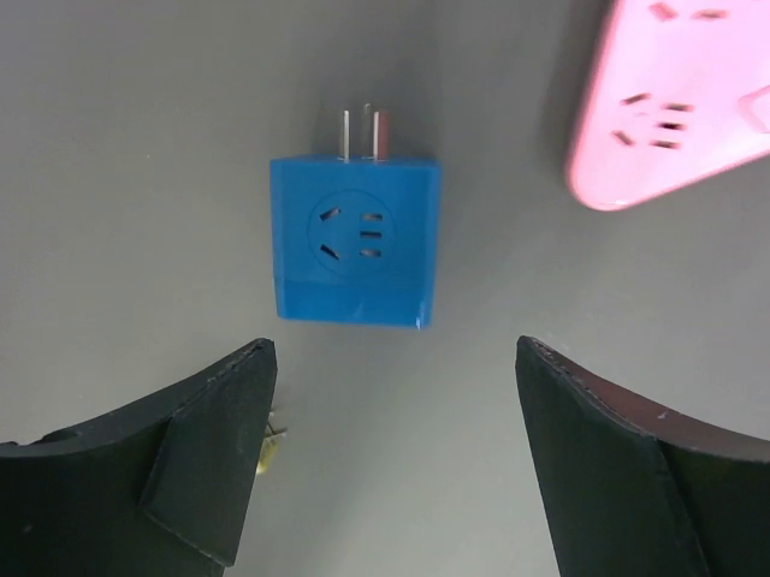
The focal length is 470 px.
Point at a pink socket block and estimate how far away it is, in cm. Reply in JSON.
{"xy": [674, 108], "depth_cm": 15.9}
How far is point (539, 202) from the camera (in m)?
0.206
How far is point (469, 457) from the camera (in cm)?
25.3
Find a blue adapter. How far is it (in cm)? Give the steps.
Location: (356, 241)
Opposite edges: (270, 210), (439, 218)
Size in the image = sqrt((439 - 270)^2 + (218 - 210)^2) = 169 px
Real size: about 5.7 cm
Distance = focal length * real size / size in the image = 470 * 5.7 / 169 = 15.9 cm
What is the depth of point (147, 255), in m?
0.235
